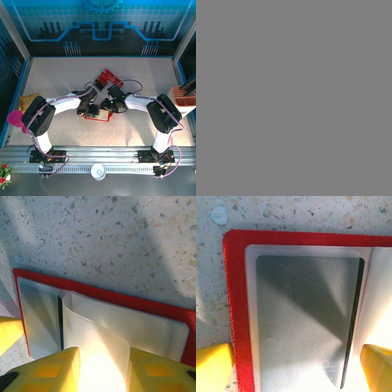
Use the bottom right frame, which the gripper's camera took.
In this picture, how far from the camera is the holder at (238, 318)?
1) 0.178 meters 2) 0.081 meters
2)
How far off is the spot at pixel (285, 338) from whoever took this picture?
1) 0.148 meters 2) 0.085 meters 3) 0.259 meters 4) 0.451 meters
2)
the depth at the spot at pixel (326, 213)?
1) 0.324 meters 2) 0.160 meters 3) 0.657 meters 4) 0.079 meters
4)
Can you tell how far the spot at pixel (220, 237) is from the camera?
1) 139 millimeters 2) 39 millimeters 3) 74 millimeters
3)
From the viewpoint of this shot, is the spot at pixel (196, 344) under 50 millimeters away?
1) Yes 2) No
2)
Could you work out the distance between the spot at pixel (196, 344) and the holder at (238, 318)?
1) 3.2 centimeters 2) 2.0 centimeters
1)
